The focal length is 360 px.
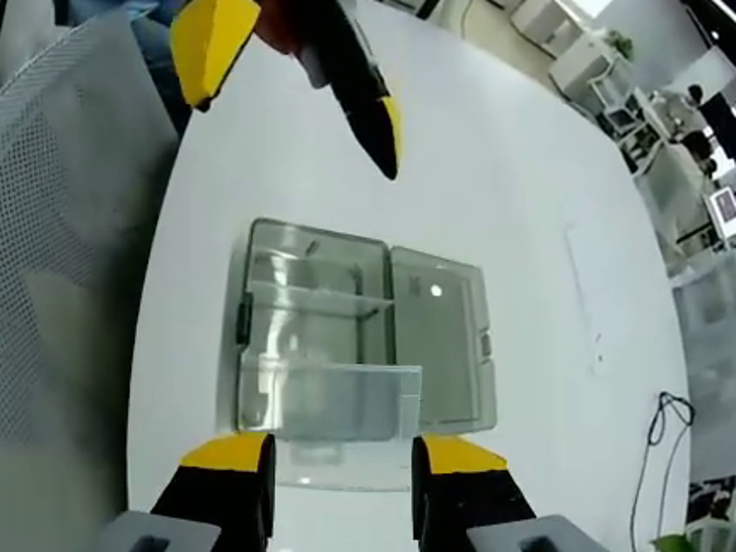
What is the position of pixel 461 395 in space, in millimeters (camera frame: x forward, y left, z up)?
(311, -87, -109)

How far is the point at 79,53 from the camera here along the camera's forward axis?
152 millimetres

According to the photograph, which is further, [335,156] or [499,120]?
[499,120]

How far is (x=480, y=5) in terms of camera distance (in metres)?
3.403

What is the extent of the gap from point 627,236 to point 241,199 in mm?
835

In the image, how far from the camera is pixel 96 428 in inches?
7.46

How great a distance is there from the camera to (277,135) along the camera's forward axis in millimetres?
357

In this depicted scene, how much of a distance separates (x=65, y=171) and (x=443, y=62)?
638 mm

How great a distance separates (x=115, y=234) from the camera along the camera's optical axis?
244 millimetres

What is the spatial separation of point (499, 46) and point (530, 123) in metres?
3.124

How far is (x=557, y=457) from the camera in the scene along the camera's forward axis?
0.365 metres

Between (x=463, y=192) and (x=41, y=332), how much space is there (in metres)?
0.468

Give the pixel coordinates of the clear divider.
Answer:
(327, 395)

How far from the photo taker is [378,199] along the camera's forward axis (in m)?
0.381

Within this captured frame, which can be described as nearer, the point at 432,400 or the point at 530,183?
the point at 432,400

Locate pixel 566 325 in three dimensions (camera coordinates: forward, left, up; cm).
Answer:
(45.4, -28.1, -6.9)

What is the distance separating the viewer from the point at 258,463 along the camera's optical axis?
82mm

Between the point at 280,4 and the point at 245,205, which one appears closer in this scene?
the point at 280,4
